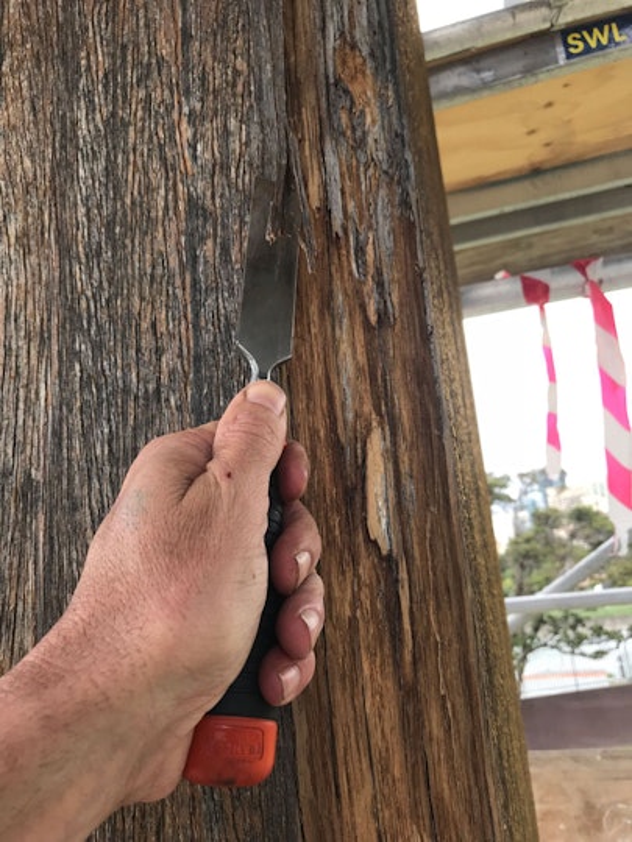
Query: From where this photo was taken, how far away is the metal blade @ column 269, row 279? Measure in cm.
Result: Around 37.5 cm
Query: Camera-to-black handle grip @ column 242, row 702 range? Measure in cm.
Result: Around 33.9 cm
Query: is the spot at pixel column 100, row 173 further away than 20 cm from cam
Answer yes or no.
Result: Yes
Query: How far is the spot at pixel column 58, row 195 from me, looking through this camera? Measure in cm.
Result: Around 40.4 cm
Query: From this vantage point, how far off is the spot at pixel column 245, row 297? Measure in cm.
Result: Around 37.4 cm
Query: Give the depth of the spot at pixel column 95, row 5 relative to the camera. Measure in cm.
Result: Around 41.5 cm
